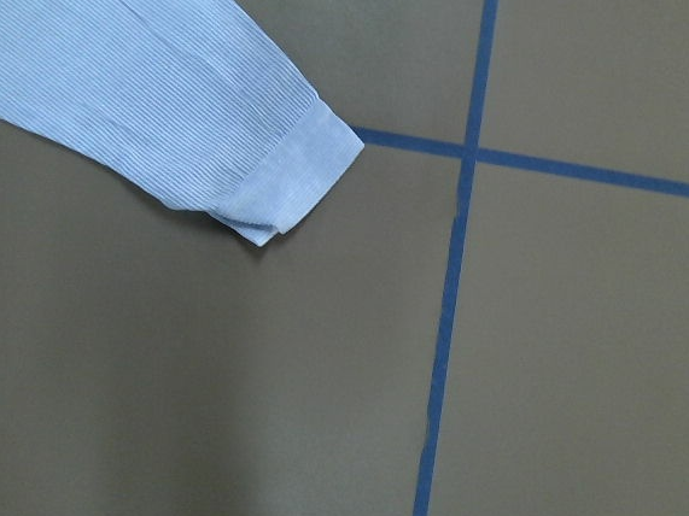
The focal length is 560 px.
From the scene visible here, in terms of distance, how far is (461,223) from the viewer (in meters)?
0.38

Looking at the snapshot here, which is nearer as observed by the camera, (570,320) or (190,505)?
(190,505)

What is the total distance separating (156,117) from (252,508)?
0.869 ft

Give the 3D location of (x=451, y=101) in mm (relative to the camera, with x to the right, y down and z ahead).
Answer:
(74, -108, 386)

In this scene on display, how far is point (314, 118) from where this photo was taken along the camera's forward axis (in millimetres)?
376

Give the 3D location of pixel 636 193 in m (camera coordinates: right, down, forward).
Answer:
(0.206, -0.046, 0.394)

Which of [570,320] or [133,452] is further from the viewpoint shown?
[570,320]

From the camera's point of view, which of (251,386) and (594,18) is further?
(594,18)

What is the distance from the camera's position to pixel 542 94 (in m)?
0.39

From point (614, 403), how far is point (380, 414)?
0.540 feet

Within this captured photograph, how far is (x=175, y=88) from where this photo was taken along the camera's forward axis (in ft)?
1.22

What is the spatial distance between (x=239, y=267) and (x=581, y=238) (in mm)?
236

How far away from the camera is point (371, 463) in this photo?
1.214 ft

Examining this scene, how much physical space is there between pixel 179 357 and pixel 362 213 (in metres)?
0.15

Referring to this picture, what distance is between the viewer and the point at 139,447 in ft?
1.18

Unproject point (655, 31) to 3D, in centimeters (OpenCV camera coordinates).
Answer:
(22.3, -16.2, 40.1)

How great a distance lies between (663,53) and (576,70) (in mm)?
67

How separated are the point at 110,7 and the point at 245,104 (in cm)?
10.8

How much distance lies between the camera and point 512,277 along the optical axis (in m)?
0.38

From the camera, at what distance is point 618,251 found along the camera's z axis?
0.39 metres

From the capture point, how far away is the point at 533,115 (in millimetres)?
391
